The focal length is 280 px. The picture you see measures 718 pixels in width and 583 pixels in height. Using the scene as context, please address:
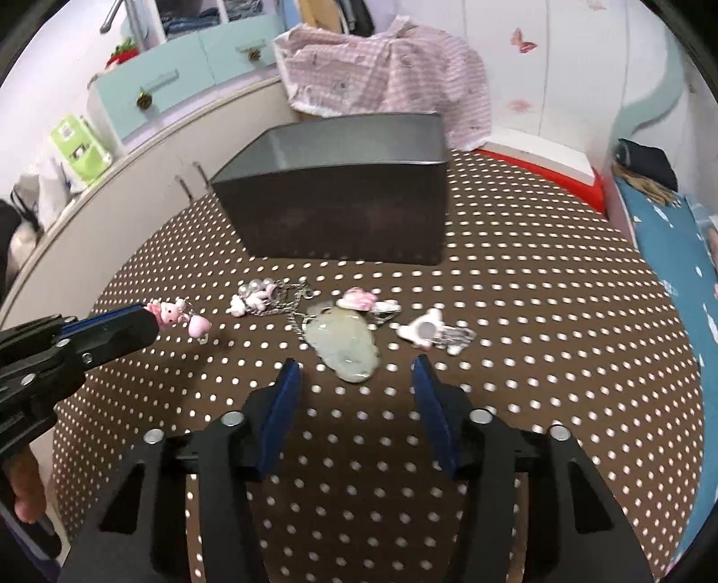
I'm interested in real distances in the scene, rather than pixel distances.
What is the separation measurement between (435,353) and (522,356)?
0.047 meters

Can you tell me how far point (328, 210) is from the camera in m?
0.149

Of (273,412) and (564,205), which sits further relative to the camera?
(564,205)

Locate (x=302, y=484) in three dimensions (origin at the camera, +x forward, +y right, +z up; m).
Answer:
(0.103, -0.023, -0.083)

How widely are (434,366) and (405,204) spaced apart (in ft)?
0.270

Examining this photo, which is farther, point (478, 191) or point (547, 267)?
point (478, 191)

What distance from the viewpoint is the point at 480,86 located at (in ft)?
2.763

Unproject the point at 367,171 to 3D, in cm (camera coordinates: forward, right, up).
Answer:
(12.4, 0.7, 6.2)

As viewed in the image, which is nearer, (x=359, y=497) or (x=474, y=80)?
(x=359, y=497)

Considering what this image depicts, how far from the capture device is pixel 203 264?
209mm

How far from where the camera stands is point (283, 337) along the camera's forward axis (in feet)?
0.500

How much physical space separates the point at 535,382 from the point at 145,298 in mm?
293

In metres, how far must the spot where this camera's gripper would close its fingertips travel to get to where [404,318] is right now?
0.041

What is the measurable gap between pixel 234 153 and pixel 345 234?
0.836 m

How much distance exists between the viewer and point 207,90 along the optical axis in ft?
2.097

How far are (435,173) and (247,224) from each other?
123mm

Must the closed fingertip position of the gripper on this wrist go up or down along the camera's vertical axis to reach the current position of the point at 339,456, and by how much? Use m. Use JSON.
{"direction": "down", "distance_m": 0.033}

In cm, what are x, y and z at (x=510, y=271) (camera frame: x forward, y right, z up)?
(15.5, 9.9, 1.8)

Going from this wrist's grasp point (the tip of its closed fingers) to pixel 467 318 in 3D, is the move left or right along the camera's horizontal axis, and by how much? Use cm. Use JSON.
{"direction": "right", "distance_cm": 6.0}

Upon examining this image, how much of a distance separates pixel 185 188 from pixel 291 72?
21.38 inches

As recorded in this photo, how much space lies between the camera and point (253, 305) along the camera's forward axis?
0.530 ft

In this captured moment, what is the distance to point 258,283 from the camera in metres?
0.169

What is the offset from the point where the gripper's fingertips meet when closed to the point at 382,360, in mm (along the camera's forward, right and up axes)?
(5, 13, 7)

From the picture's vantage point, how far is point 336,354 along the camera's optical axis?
13.0 cm

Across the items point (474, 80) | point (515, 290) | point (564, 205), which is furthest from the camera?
point (474, 80)

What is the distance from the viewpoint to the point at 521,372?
0.380 ft

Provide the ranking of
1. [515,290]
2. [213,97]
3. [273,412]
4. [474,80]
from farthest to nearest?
[474,80] > [213,97] > [515,290] > [273,412]
